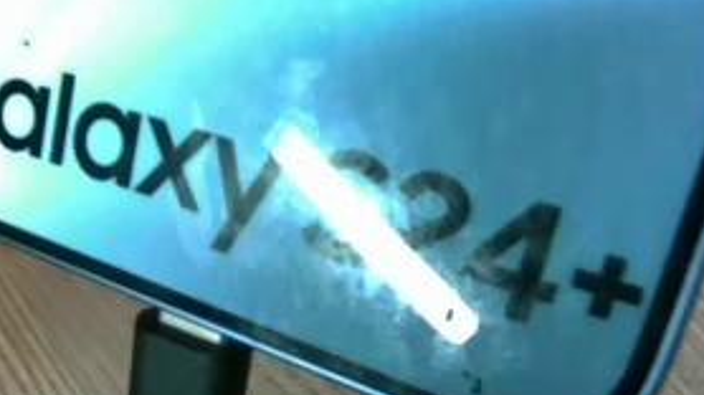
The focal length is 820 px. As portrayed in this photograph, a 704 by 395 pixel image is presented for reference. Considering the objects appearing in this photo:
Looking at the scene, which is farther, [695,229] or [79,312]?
[79,312]

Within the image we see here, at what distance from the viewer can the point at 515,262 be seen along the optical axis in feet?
0.220

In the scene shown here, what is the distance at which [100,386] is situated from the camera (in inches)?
11.07

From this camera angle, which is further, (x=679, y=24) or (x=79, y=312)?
(x=79, y=312)

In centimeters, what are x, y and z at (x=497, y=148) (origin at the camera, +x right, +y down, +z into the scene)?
(1.1, -0.4, 6.7)

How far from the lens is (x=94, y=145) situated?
0.247 ft

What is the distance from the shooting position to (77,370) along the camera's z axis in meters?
0.283

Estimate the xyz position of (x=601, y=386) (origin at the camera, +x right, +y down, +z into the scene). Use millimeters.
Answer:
(19, 14, 67)

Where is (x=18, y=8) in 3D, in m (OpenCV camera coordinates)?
(-0.032, -0.018, 0.076)

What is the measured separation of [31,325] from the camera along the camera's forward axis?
28.9cm

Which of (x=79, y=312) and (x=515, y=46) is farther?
(x=79, y=312)

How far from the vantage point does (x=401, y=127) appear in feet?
0.224

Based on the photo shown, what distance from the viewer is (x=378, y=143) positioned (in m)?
0.069

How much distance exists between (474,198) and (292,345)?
20 millimetres

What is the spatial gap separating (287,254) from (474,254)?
0.016 metres

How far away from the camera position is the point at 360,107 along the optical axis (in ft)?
0.226

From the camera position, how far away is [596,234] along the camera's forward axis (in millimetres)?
66
